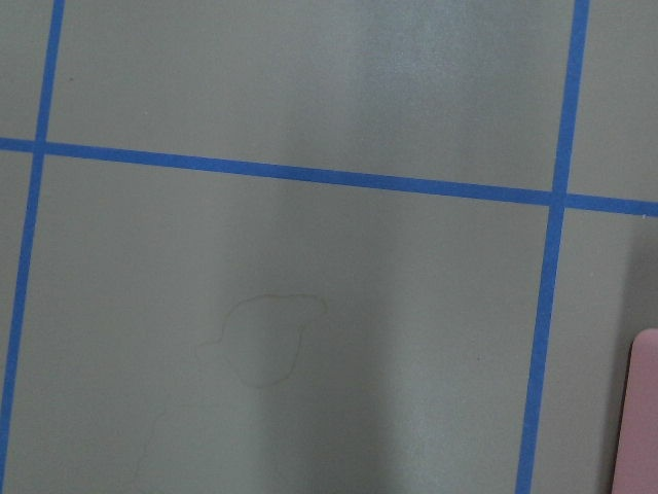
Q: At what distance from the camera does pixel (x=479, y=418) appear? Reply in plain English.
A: From the viewpoint of this photo, pixel (x=479, y=418) is 0.33 m away.
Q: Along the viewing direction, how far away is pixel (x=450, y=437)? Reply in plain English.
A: The distance between the lens and pixel (x=450, y=437) is 0.34 m.
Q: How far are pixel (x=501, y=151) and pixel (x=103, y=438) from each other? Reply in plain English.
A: The 3D distance between pixel (x=501, y=151) and pixel (x=103, y=438) comes to 0.37 m.
